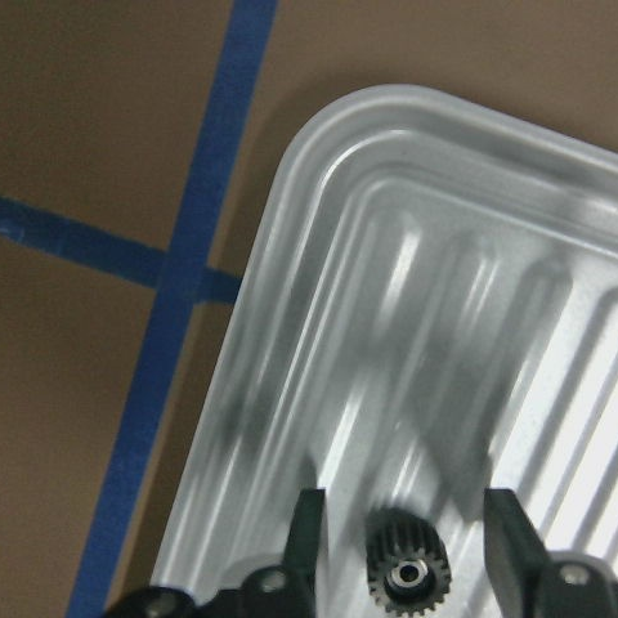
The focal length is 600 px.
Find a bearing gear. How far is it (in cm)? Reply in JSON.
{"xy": [407, 565], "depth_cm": 15.7}
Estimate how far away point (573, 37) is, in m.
0.139
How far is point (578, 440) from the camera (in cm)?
15.6
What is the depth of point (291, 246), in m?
0.143
